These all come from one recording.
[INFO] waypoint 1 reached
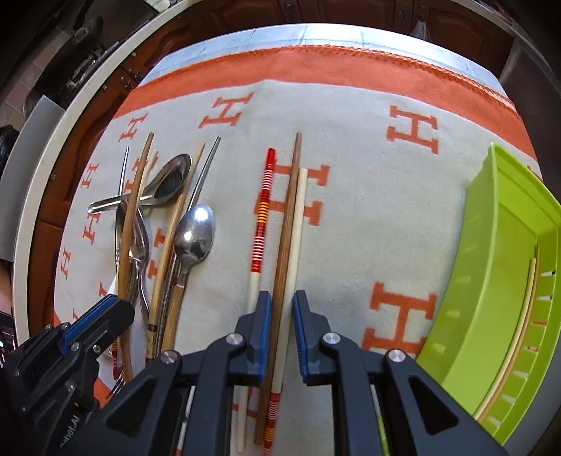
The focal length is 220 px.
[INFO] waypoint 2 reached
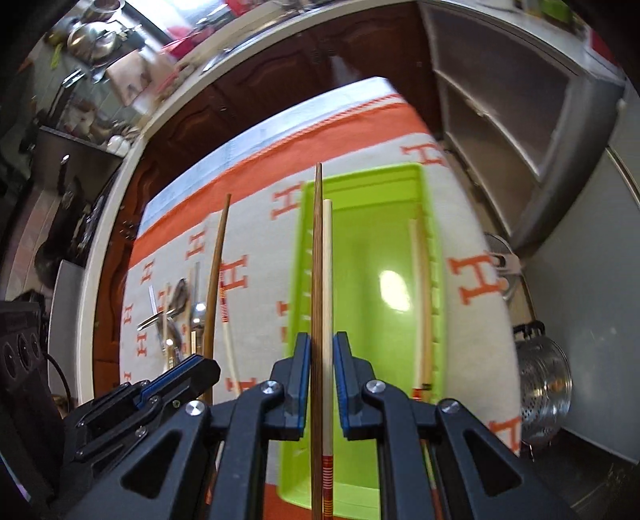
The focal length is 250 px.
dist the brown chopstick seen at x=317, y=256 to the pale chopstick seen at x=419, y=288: 102mm.
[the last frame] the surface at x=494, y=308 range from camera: 168mm.
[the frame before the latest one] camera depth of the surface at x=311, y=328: 87mm.
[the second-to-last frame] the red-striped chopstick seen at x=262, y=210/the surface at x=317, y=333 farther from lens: The red-striped chopstick seen at x=262, y=210.
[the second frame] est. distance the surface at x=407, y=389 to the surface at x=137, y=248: 620mm.
